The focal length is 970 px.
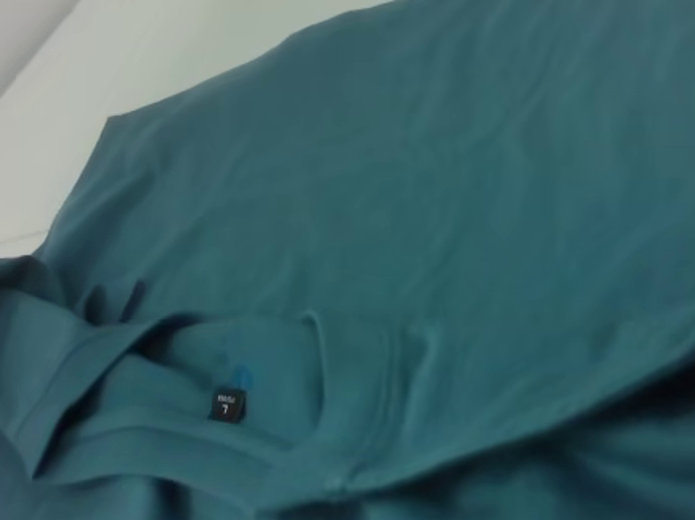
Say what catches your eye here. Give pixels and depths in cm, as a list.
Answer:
- shirt (509, 230): 37.0 cm

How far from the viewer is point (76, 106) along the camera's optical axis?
0.831 meters

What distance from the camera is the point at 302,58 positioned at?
0.602 m

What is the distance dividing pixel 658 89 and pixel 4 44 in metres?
0.813

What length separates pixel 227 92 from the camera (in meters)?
0.637

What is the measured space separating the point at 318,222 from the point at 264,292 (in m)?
0.044

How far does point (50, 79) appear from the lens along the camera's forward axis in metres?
0.944

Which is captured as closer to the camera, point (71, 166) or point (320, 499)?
point (320, 499)

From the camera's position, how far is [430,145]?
44.8 centimetres

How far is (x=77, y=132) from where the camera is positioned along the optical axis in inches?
30.73

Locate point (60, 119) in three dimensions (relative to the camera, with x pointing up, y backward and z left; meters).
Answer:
(0.117, -0.833, 0.239)

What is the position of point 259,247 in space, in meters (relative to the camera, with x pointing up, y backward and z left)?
(0.006, -0.469, 0.042)

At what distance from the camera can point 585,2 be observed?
45.9 centimetres

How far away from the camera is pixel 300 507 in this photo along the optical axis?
0.320 m

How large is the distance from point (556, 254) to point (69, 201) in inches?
16.32

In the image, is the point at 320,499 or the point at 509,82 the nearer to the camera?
the point at 320,499

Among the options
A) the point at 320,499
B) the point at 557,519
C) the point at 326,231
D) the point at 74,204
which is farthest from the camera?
the point at 74,204

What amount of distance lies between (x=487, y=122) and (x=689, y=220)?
0.439 ft
